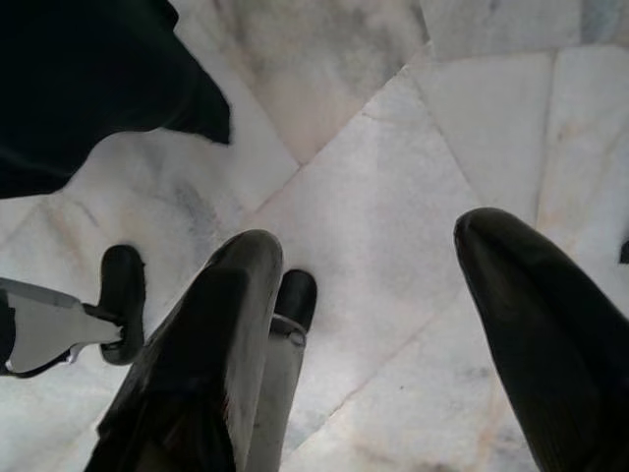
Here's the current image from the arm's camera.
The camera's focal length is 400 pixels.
> Verify: pixel (x=50, y=321) has smaller depth from the camera than pixel (x=519, y=199). Reply YES or NO.
YES.
> Pixel (x=54, y=414) from pixel (x=519, y=199), distance? Give it in centimeters.
85.4 centimetres.
> How far is pixel (x=52, y=323) beyond pixel (x=137, y=368) as seen from the camera? Give it in centimeters.
34.7 centimetres.
> depth of pixel (x=35, y=403)
Give it in centimeters.
67.9 centimetres.
> What's the depth to pixel (x=54, y=414)? Give it in centimeters.
67.8 centimetres.
> distance from camera to pixel (x=277, y=69)? Give it in centimeters.
63.4 centimetres.
> What is the true 3D distance from pixel (x=50, y=321) to pixel (x=35, y=403)? Give it in centimeters.
39.7 centimetres.
